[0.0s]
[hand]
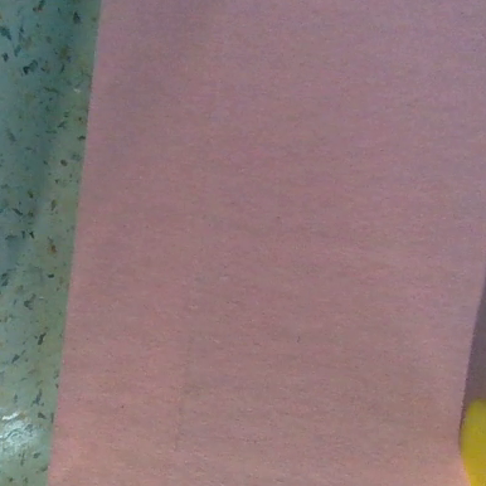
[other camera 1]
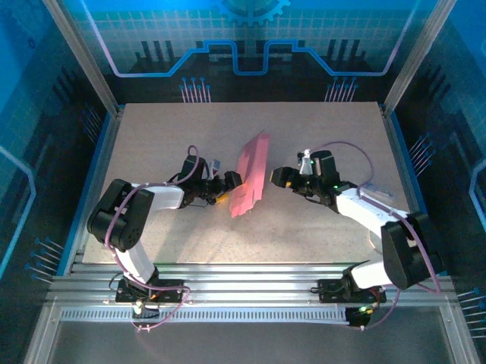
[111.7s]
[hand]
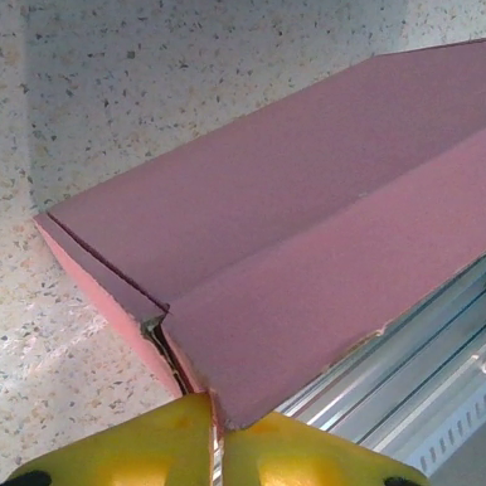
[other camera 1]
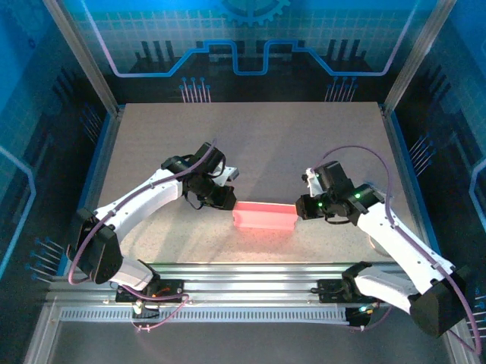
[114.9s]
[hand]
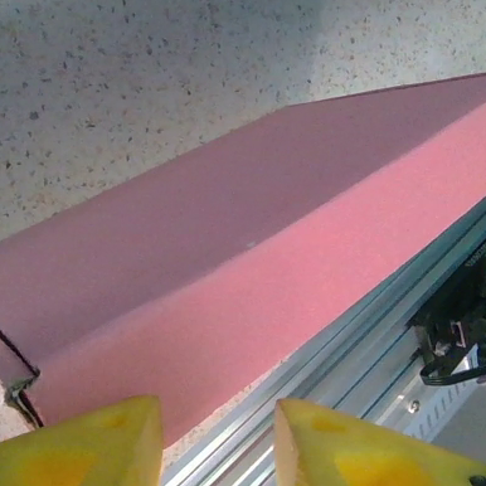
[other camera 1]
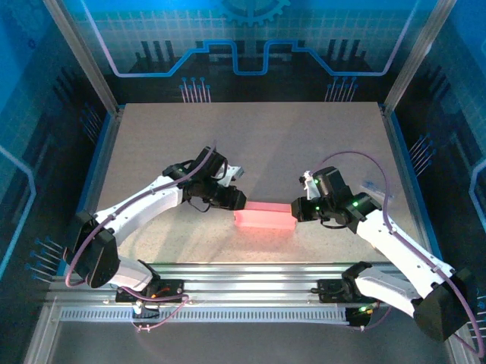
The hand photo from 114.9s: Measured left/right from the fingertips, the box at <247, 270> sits 0.7 cm right.
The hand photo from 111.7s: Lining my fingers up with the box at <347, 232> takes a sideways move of 2.7 cm right.
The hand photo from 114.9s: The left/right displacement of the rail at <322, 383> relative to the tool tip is 7.2 cm right.
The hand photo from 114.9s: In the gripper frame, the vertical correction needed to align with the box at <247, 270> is 2.0 cm up.
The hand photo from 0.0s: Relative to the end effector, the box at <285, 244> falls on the right.
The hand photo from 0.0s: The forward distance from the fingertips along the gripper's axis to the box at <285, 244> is 1.7 cm.
